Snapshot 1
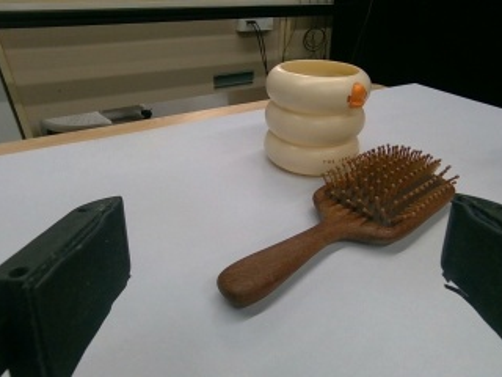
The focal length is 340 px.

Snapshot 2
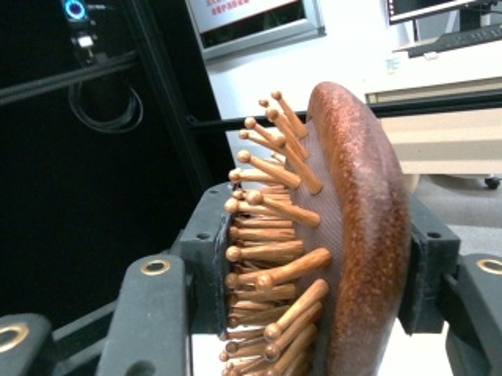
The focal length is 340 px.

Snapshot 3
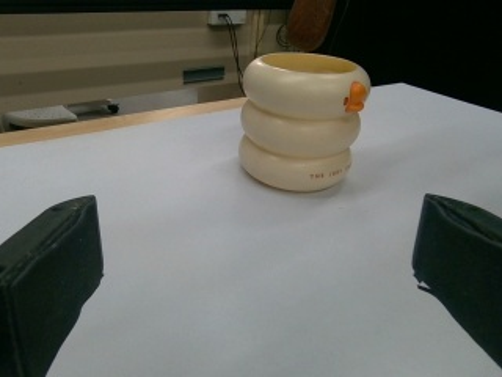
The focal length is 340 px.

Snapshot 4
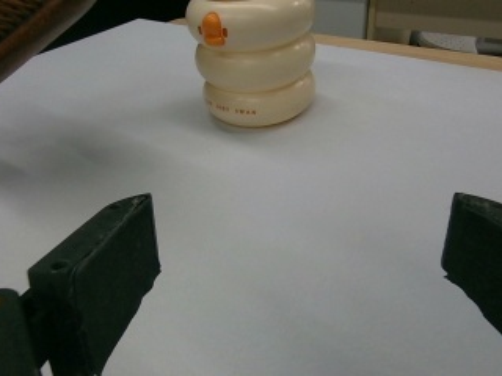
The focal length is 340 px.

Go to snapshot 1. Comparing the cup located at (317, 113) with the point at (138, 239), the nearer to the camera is the point at (138, 239).
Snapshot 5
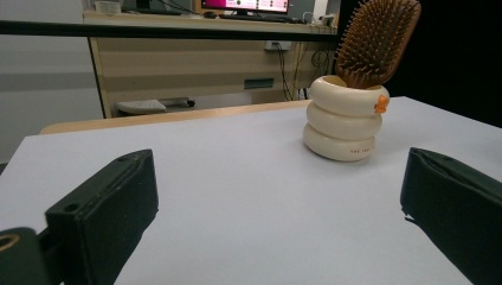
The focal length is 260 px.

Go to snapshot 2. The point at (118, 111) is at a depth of 1415 mm.
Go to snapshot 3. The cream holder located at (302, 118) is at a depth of 262 mm.
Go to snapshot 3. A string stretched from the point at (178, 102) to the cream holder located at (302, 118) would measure 1386 mm.
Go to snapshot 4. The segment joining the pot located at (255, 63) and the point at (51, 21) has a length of 129 mm.
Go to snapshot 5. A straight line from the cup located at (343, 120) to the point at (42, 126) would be 1385 mm long.
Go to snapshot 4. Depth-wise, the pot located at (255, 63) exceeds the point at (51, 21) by 56 mm.
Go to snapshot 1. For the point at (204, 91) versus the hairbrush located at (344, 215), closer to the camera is the hairbrush located at (344, 215).
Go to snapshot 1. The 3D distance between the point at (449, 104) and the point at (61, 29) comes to 1239 mm.
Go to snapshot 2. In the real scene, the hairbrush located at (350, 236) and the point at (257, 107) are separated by 1499 mm, point to point.
